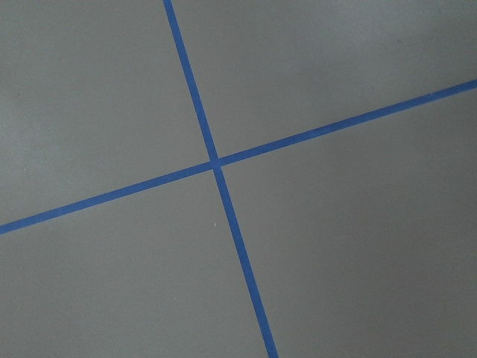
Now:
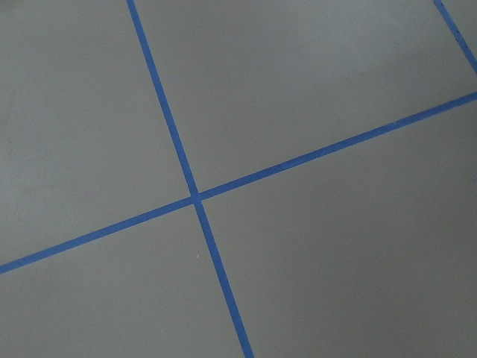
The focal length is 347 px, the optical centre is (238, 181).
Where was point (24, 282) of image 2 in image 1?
[30, 242]
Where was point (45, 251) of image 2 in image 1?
[53, 211]
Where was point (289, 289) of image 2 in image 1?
[310, 263]
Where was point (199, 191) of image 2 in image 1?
[219, 156]
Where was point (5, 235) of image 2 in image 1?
[11, 192]
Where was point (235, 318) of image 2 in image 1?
[252, 291]
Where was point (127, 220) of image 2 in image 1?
[141, 183]
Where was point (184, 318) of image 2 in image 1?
[198, 288]
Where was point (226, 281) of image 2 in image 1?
[244, 252]
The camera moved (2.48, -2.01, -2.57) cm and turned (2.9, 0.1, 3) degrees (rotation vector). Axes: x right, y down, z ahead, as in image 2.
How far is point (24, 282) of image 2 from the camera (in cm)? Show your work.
Match in image 1: (30, 242)
Lens distortion: small
Corrected for the turn = (30, 242) rotated by (-2.9, -0.1, -3) degrees = (31, 271)
Shift in y = 271 - 282 = -11 px
Pixels from centre = 271 - 181 = 90 px
Depth = (focal length * move down - pixels from centre * move ahead) / shift = (347 * (-2.01) - 90 * (-2.57)) / (-11) = (-697.47 - (-231.3)) / (-11) = -466.17 / (-11) = 42.4 cm
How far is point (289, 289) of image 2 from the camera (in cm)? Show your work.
Match in image 1: (310, 263)
Lens distortion: small
Corrected for the turn = (310, 263) rotated by (-2.9, -0.1, -3) degrees = (315, 278)
Shift in x = 315 - 289 = 26 px
Pixels from centre = 315 - 238 = 77 px
Depth = (focal length * move right - pixels from centre * move ahead) / shift = (347 * 2.48 - 77 * (-2.57)) / 26 = (860.56 - (-197.89)) / 26 = 1058.45 / 26 = 40.7 cm
